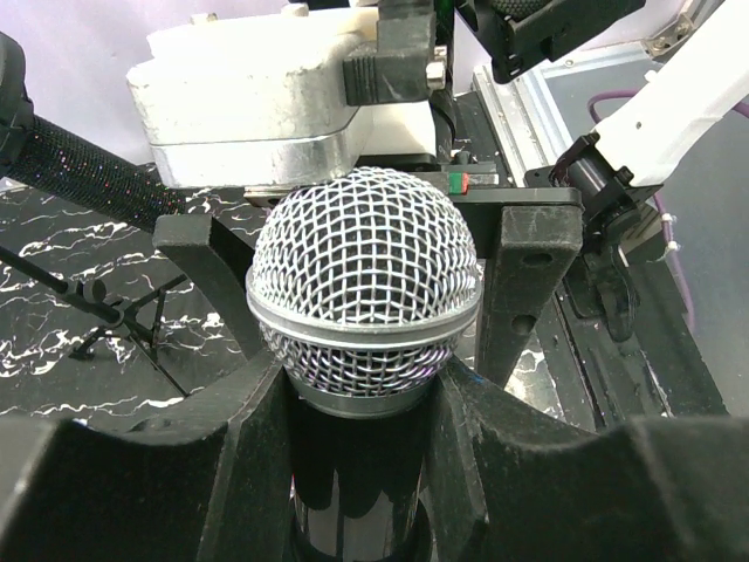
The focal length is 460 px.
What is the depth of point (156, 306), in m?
0.551
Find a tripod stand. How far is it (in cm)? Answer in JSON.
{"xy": [118, 313], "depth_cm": 45.8}
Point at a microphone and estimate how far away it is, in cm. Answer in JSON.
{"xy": [365, 278], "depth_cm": 8.4}
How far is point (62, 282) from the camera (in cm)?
38.6
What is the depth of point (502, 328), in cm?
15.6
